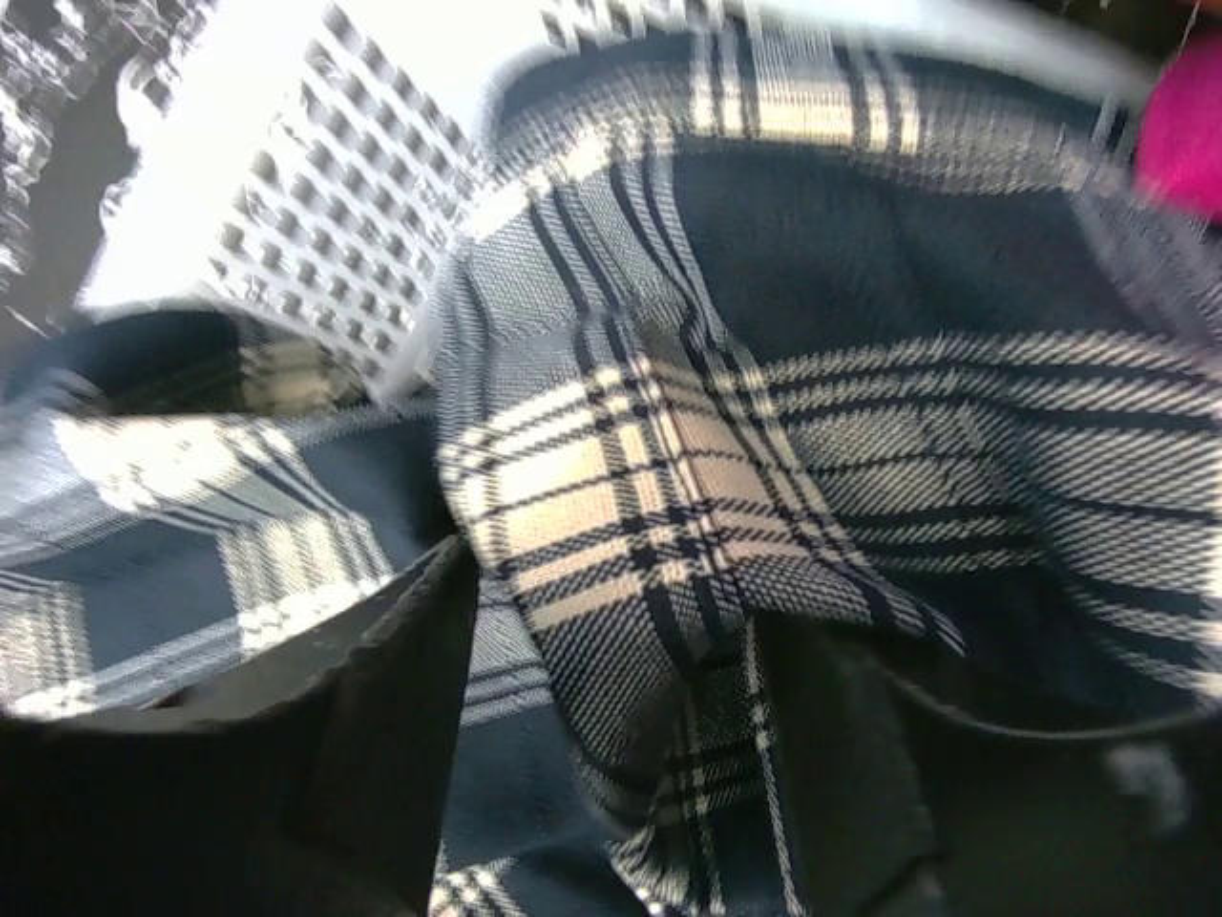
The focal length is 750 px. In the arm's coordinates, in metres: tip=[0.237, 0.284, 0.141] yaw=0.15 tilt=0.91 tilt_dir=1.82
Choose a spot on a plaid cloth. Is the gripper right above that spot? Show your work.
Plaid cloth: pixel (825, 329)
Where the gripper would land: (609, 564)
Error right in the image ≈ 0.041 m
Error up in the image ≈ 0.041 m
Image right, in the arm's axes = (cos(yaw), sin(yaw)) = (cos(0.15), sin(0.15)) = (0.989, 0.149)
Image up, in the arm's axes = (-sin(yaw), cos(yaw)) = (-0.149, 0.989)
Move = error right · image right + error up · image up = 0.041 · (0.989, 0.149) + 0.041 · (-0.149, 0.989) = (0.034, 0.047) m
Goal = tip + move = (0.237, 0.284) + (0.034, 0.047) = (0.271, 0.331) m
Length of the move = √(0.034² + 0.047²) = 0.058 m
Lined up (within 0.02 m)? 0.058 ≥ 0.02, so no
